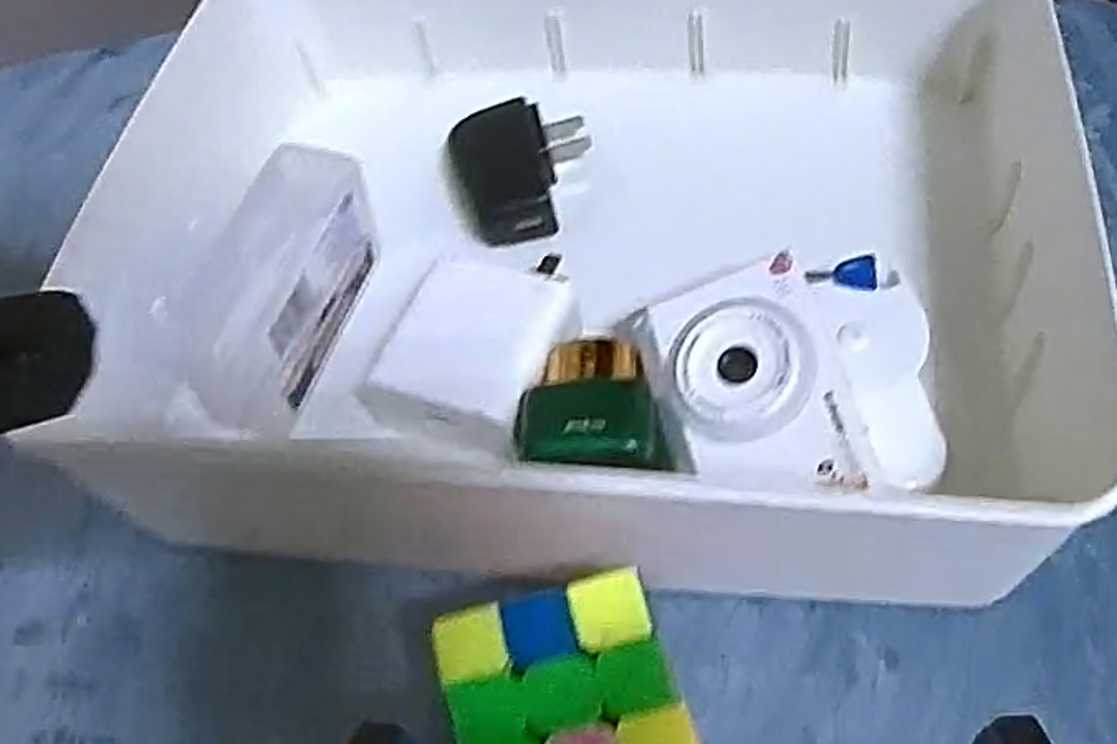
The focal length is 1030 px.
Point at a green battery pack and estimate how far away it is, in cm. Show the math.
Location: (598, 410)
Opposite edges: (520, 403), (654, 403)
Apparent size = 654 - 520 = 134 px
Actual size ≈ 3.9 cm
Depth = focal length · actual size / apparent size = 1030 · 3.9 / 134 = 30.0 cm
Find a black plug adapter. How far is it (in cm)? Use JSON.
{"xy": [502, 171], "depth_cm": 35.5}
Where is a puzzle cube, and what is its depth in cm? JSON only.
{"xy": [566, 706], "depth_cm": 23.2}
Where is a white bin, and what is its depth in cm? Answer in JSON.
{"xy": [1020, 538], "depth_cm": 23.7}
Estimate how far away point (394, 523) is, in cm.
26.2
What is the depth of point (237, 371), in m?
0.303
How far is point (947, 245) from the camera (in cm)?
35.9
